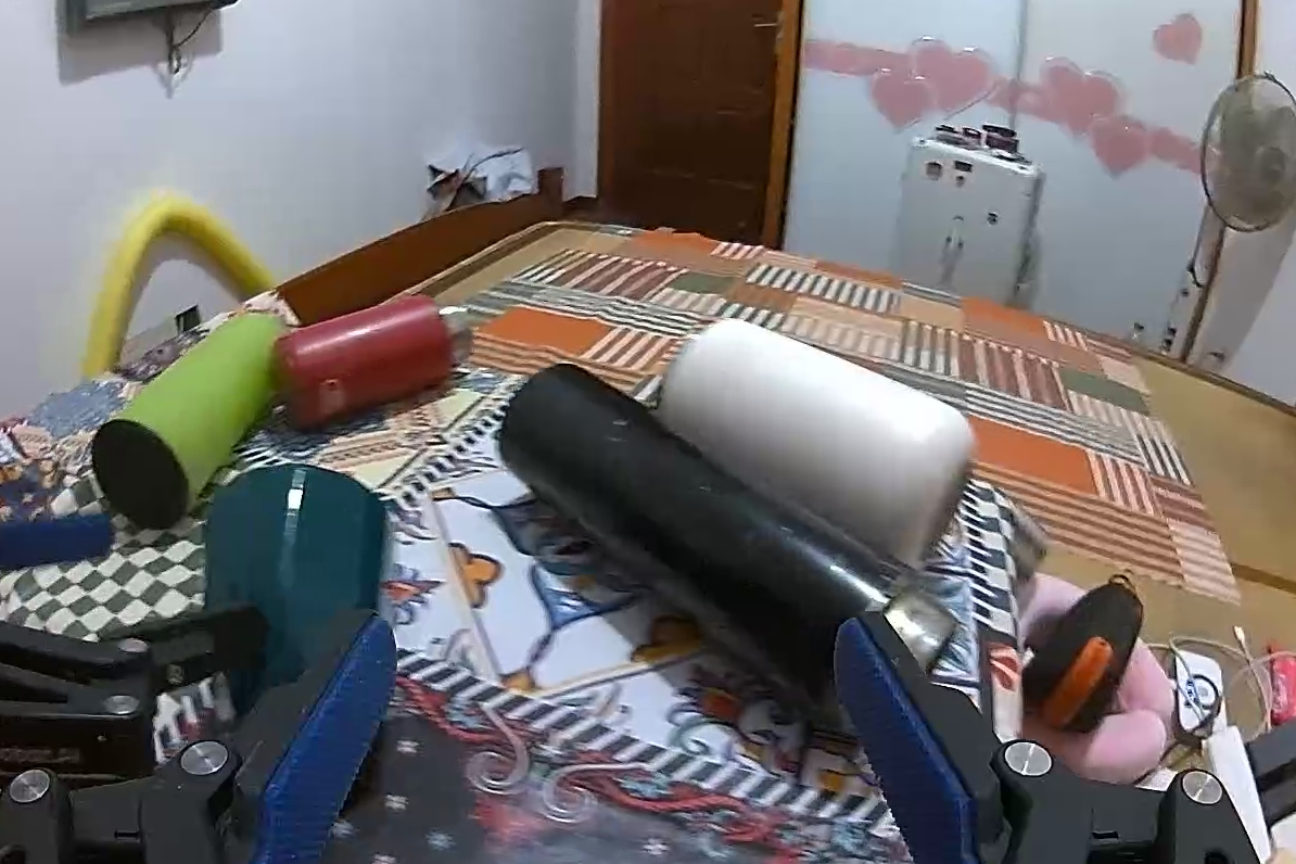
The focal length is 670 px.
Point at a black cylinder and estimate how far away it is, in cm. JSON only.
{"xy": [741, 557], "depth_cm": 21.6}
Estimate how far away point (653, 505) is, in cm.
24.3
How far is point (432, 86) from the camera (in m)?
1.819
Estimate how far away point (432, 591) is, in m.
0.270
